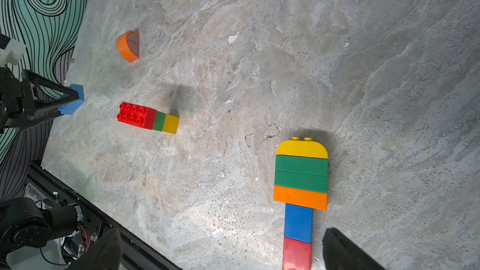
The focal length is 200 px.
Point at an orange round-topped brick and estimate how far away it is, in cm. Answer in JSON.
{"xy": [128, 41], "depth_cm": 46.8}
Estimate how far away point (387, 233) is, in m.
0.238
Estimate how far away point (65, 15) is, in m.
0.649
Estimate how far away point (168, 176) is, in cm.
39.4
